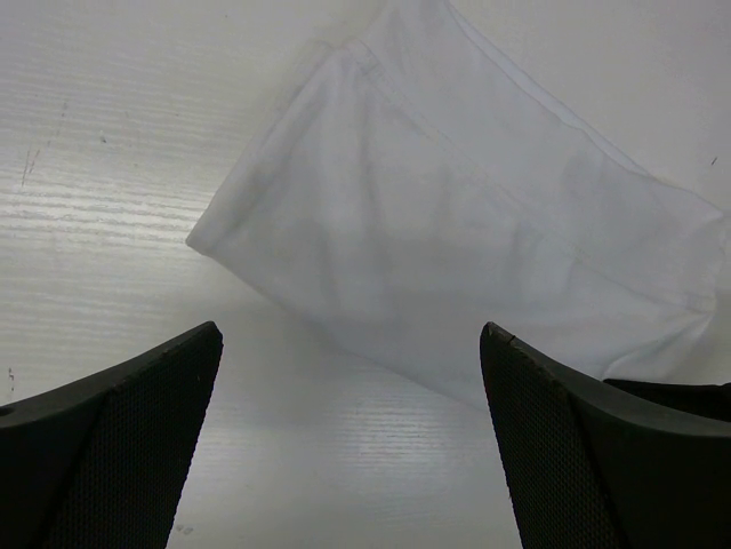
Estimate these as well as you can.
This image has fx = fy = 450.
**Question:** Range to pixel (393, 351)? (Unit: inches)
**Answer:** 10.8 in

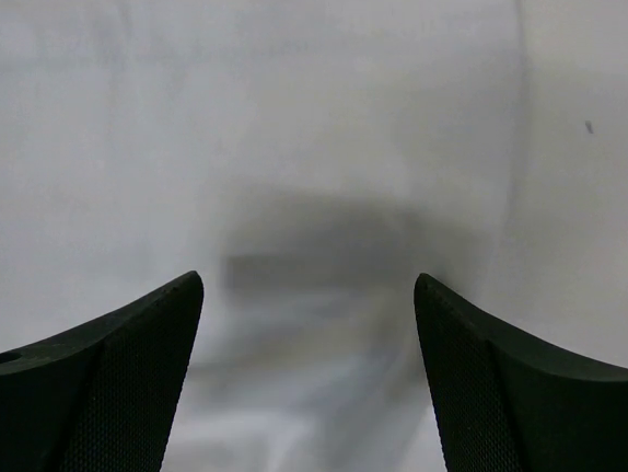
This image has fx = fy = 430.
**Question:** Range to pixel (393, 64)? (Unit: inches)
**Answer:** 6.1 in

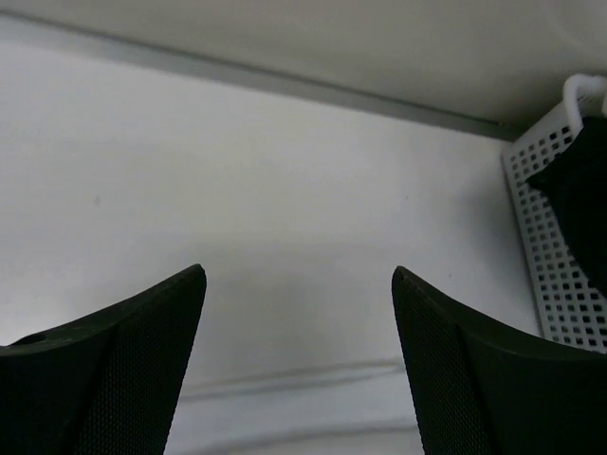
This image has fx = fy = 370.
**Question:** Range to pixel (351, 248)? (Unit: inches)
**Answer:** 12.5 in

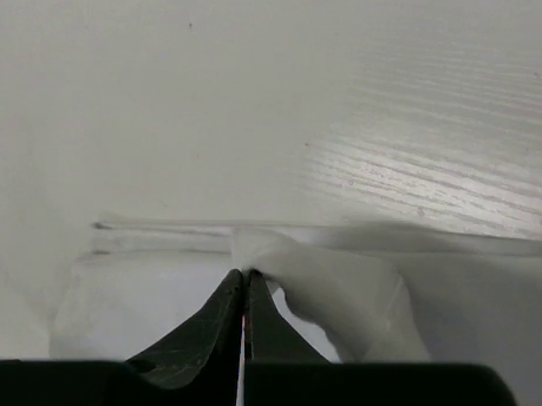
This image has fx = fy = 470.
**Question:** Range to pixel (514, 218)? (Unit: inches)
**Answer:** 6.4 in

